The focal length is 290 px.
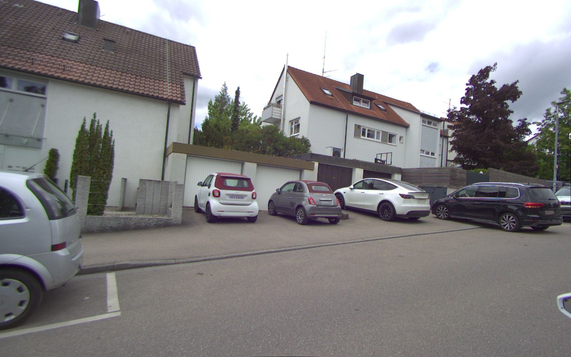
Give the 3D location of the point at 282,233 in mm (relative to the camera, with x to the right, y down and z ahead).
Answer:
(-147, 1420, 8278)

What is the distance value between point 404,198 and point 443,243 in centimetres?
365

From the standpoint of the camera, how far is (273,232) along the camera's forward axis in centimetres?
827

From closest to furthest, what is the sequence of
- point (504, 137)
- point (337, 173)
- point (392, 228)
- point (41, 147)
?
point (392, 228), point (41, 147), point (337, 173), point (504, 137)

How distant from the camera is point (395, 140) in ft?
85.4

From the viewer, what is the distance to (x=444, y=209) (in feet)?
41.9

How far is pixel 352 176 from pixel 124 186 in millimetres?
11372

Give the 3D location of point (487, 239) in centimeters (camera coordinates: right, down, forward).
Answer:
(566, 160, 828)

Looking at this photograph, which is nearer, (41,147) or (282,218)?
(282,218)

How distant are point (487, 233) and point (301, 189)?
604 centimetres

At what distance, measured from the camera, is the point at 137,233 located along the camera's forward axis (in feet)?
24.8

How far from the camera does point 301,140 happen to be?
21354 millimetres

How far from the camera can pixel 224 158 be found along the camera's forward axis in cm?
1263

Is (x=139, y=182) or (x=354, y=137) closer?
(x=139, y=182)

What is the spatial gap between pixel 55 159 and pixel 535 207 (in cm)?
1753

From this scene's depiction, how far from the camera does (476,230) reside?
1001cm

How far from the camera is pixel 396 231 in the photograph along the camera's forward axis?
30.6 ft

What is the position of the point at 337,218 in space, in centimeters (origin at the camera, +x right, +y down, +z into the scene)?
(186, 137, 1098)

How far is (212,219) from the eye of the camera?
924 centimetres

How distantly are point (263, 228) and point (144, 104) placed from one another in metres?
8.98

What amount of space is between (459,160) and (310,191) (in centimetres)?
2897

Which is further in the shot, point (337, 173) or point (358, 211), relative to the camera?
point (337, 173)

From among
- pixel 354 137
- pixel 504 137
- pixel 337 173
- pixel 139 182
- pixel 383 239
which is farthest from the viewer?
pixel 504 137
